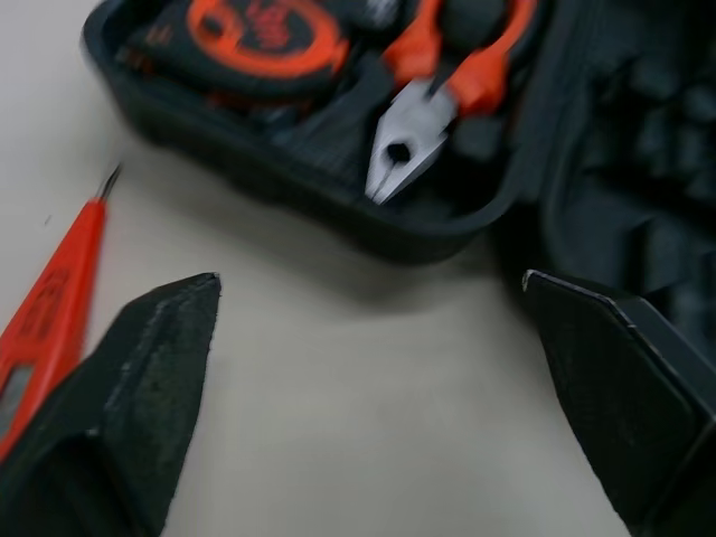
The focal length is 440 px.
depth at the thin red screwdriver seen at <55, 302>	12.7 centimetres
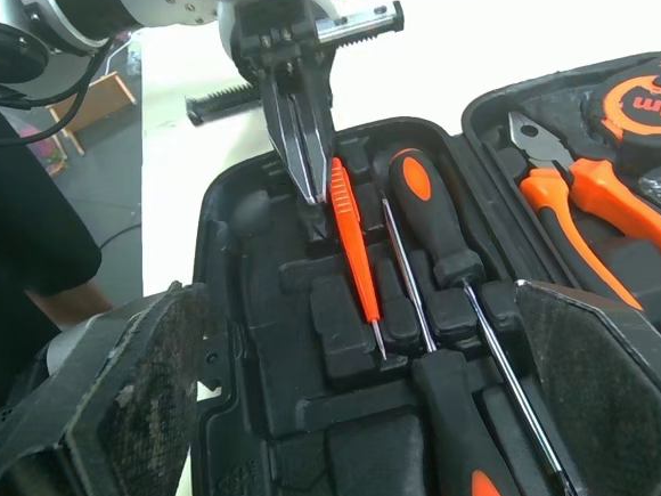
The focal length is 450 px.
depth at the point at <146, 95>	41.5 centimetres
